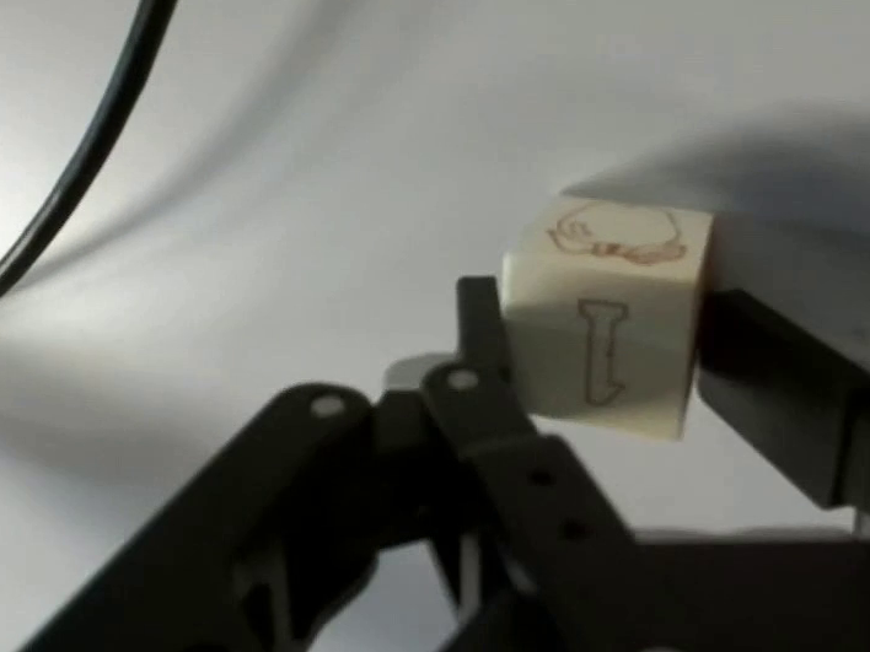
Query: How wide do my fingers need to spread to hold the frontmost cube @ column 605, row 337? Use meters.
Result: 0.031 meters
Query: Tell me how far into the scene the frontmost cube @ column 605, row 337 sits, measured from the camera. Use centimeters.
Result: 14.3 centimeters
